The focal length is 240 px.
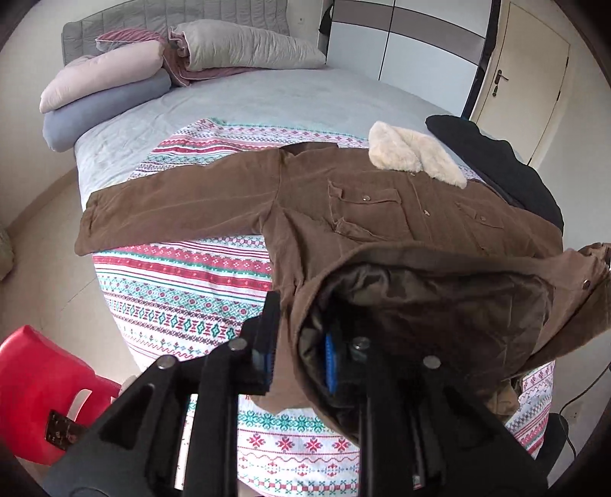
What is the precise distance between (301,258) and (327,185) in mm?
154

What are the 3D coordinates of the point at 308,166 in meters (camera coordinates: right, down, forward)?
(0.020, -0.133, 0.399)

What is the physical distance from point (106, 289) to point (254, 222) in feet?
0.772

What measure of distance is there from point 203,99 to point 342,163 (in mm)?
618

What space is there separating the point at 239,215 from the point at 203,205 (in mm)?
65

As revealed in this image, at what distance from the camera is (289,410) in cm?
19.3

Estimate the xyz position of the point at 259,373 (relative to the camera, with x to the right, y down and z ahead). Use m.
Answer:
(-0.013, 0.044, 0.070)

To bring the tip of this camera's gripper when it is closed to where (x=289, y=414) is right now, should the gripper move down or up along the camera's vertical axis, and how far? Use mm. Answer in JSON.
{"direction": "down", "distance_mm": 137}

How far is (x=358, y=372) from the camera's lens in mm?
67

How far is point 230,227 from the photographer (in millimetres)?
317

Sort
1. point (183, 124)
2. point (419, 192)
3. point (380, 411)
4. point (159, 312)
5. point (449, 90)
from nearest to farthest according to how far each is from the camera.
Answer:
point (380, 411)
point (159, 312)
point (419, 192)
point (183, 124)
point (449, 90)

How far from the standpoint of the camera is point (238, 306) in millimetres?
261

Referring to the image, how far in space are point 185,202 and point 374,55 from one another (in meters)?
2.319

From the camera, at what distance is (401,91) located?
1.142 meters

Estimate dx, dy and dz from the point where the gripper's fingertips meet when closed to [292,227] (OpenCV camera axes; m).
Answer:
(-0.006, -0.054, 0.167)

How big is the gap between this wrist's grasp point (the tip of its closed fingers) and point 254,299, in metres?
0.151

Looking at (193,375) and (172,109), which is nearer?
(193,375)

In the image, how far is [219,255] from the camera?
30.1 cm

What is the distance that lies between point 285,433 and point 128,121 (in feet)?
3.092

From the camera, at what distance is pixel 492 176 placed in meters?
0.487

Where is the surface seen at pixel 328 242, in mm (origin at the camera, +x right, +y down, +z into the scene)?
(37, 0, 284)

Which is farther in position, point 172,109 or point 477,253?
point 172,109

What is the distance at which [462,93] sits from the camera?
4.438 ft

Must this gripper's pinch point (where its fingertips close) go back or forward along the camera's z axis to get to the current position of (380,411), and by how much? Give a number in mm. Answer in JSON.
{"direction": "back", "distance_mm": 83}

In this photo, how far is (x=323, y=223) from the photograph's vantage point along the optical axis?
12.18 inches

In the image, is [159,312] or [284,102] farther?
[284,102]

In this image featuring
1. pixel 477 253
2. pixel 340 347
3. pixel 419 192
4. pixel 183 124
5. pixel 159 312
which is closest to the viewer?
pixel 340 347
